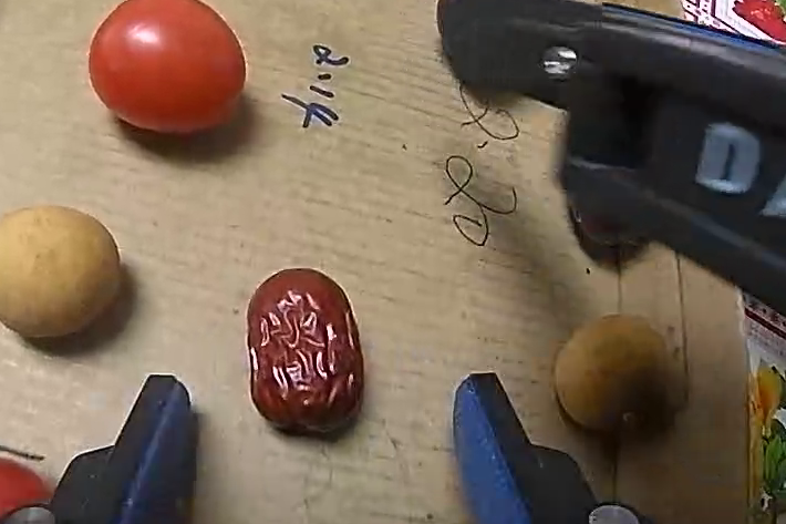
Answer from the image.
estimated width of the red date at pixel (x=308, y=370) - 2 centimeters
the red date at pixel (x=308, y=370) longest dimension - 3 centimeters
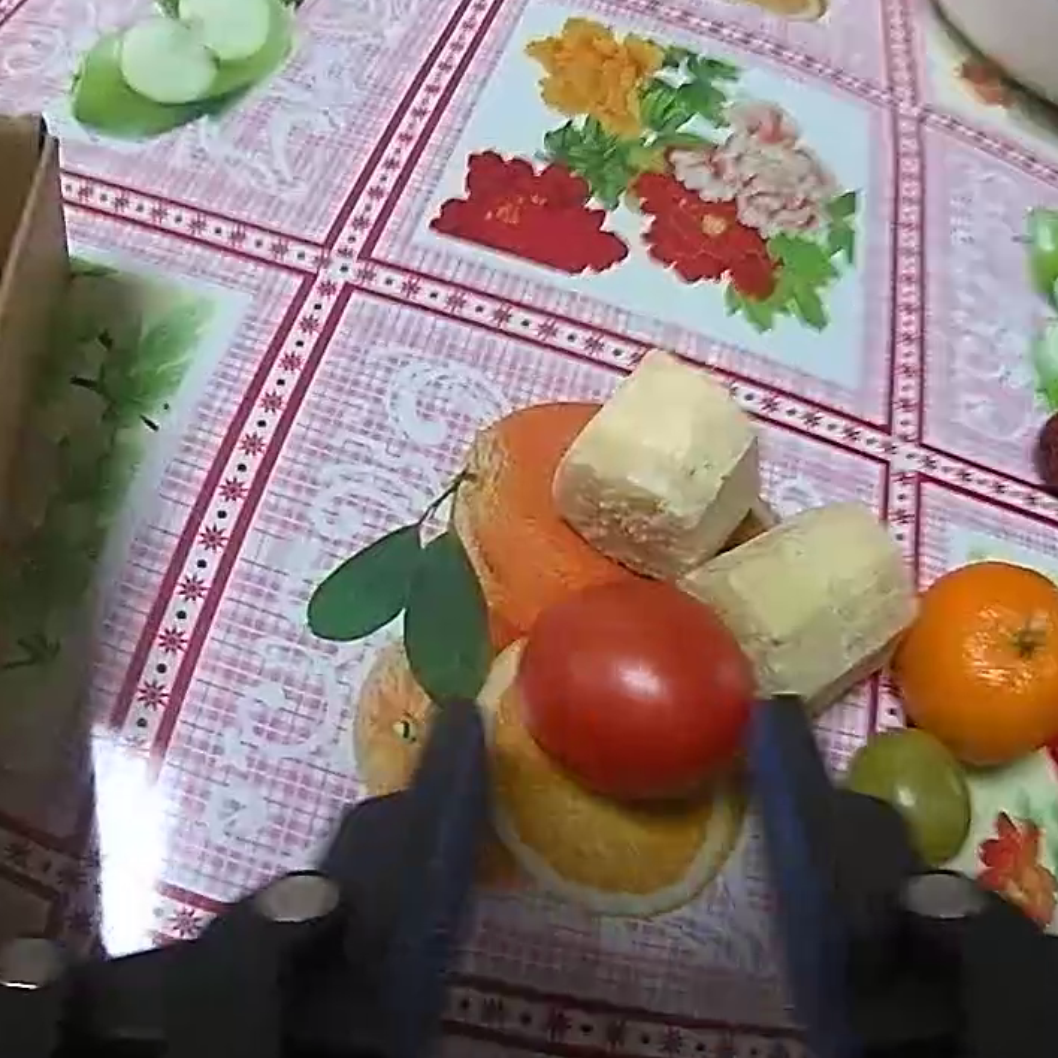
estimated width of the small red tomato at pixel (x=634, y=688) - 3 centimeters
